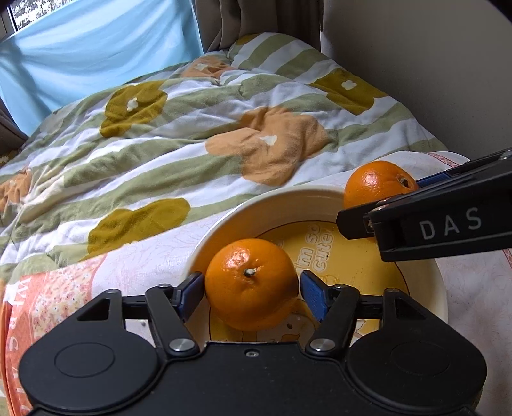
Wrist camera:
the mandarin at (251,283) width across (inches): 2.2
the white bowl at (275,200) z distance from camera (inches): 7.6
